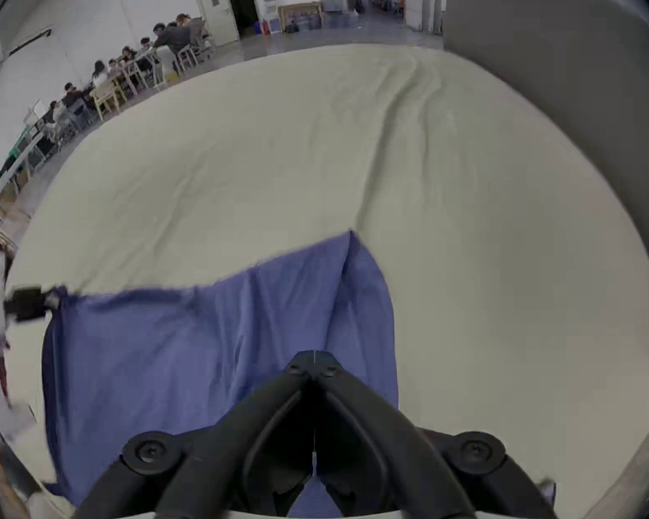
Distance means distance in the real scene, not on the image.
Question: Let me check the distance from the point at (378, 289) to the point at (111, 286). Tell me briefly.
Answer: About 14.0 inches, straight-line.

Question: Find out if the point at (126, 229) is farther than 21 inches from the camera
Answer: No

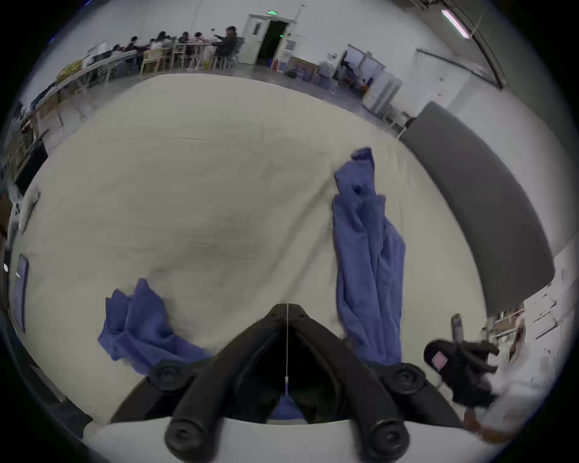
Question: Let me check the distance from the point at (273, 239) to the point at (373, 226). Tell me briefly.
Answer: About 7.1 inches, straight-line.

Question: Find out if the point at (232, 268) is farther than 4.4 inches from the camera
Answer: Yes

